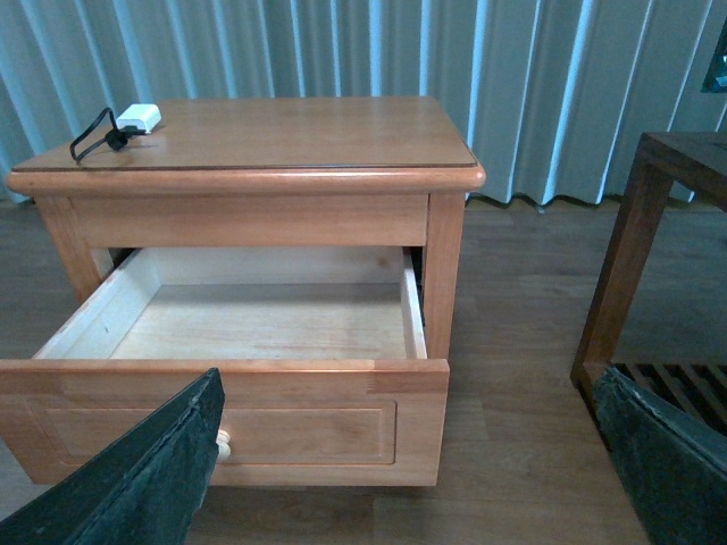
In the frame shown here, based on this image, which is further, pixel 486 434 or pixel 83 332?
pixel 486 434

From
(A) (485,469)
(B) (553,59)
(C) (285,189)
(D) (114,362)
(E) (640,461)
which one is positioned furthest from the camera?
(B) (553,59)

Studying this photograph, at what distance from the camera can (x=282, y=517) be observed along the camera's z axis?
64.7 centimetres

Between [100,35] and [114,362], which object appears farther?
[100,35]

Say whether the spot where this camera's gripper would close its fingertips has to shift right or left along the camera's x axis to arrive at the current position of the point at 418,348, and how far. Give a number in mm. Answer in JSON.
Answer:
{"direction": "right", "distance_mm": 40}

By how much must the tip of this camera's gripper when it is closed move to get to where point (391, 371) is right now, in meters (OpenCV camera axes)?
(0.012, 0.046, 0.230)

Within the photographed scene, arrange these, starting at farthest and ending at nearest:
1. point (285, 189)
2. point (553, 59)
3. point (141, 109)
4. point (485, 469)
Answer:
point (553, 59) → point (485, 469) → point (141, 109) → point (285, 189)

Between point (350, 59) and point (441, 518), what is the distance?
1.221m

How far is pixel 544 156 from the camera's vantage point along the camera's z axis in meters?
1.447

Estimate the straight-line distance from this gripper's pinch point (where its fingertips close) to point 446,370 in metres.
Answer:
0.241

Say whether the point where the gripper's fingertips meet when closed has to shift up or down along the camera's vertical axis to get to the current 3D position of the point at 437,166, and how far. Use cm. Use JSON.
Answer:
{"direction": "up", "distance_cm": 13.2}

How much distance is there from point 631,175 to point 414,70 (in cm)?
86.0

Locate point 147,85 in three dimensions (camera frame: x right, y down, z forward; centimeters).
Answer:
(-67.4, -59.8, 139.1)

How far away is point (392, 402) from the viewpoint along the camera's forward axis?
0.348 metres

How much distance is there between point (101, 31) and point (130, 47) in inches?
3.37

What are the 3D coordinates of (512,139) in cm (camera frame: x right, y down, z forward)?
(47.1, -44.1, 142.8)

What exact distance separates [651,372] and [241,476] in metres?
0.742

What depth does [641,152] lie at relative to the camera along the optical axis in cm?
62.2

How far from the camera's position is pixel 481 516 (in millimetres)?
642

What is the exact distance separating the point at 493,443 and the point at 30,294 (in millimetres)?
1160

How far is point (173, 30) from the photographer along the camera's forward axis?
4.222 ft

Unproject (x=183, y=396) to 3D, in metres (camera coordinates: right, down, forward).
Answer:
(-0.036, 0.023, 0.088)

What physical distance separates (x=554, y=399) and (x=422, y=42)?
105.0 cm

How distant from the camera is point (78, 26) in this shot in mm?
1295

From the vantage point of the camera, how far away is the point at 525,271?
1191 millimetres

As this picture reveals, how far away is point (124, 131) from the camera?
512 mm

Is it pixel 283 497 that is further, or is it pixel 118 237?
pixel 283 497
